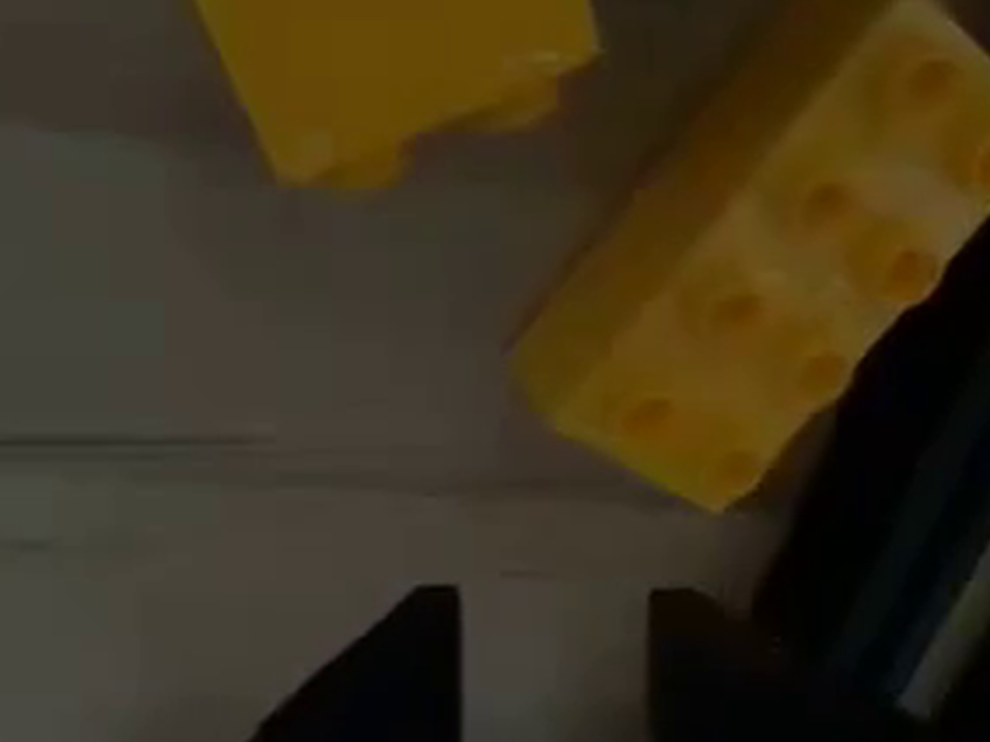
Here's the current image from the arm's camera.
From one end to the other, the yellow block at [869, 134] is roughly 6.5 cm.
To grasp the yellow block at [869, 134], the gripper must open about 3.7 cm.
